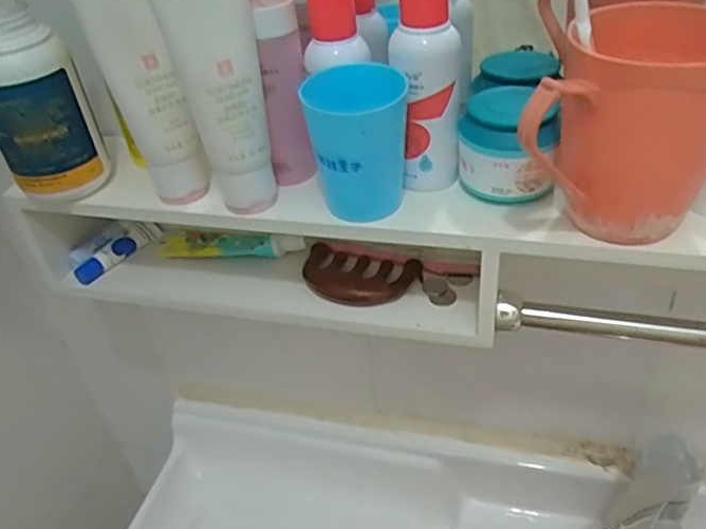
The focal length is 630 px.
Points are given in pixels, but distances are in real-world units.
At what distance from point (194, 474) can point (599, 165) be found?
1.864ft

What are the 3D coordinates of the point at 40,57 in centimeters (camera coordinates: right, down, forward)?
(-20.8, -13.8, 42.3)

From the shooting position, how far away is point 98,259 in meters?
0.527

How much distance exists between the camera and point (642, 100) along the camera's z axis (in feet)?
0.983

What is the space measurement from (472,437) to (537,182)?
348mm

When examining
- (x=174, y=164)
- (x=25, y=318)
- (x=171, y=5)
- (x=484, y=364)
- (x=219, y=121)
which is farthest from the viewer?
(x=25, y=318)

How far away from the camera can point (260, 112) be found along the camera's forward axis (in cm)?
38.8

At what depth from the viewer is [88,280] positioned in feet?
1.707

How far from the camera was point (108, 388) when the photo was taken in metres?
0.818

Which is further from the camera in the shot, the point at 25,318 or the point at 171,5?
the point at 25,318

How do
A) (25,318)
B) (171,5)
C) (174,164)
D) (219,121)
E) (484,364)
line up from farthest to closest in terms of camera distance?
(25,318)
(484,364)
(174,164)
(219,121)
(171,5)

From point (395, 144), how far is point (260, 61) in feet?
0.316

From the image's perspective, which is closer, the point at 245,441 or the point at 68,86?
the point at 68,86

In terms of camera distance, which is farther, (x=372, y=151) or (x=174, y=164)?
(x=174, y=164)

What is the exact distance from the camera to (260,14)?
0.372 metres

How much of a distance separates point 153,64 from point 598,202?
0.279 m

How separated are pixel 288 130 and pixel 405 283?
0.143m

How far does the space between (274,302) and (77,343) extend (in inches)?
15.51

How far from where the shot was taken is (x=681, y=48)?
12.72 inches

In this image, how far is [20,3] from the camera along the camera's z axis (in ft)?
1.302

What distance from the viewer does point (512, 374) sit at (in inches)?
23.83

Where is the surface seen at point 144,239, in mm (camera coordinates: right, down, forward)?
(-182, -22, 552)

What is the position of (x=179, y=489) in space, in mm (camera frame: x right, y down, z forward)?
(-193, 250, 695)
